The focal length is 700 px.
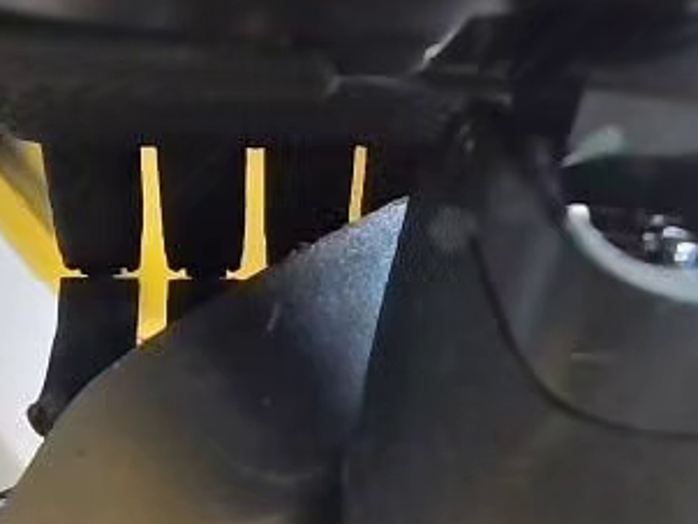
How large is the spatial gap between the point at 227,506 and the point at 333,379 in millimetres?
21

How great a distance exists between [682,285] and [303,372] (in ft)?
0.144

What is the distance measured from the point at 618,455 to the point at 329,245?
40mm

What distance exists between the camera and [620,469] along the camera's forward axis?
0.213 feet

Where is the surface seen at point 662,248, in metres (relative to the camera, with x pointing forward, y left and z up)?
(0.064, -0.027, 0.001)

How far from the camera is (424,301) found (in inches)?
2.76

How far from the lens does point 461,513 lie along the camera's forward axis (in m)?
0.071

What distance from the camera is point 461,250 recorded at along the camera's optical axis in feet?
0.218

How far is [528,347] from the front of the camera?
64 mm

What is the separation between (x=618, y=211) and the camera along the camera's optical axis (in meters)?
0.066

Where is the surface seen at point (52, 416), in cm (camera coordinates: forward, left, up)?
(11.9, 5.3, -2.7)

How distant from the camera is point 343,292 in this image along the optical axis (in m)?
0.086

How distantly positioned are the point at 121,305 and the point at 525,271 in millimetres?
94

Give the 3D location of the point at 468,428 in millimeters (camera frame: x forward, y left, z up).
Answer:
(69, -11, -16)

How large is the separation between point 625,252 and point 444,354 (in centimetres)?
1.8

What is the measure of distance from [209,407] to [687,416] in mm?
54

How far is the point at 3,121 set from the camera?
0.274 ft

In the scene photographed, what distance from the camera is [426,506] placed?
0.073m
